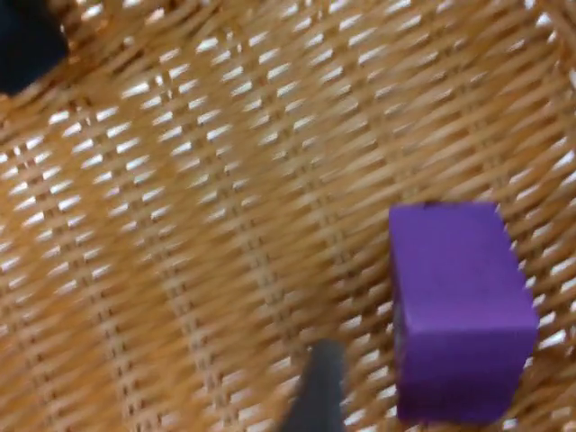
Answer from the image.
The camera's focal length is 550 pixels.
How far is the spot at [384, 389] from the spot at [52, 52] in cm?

I'd say 13 centimeters.

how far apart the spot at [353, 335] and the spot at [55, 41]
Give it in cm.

~11 centimeters

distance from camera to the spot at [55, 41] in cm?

Somewhere near 15 centimeters.

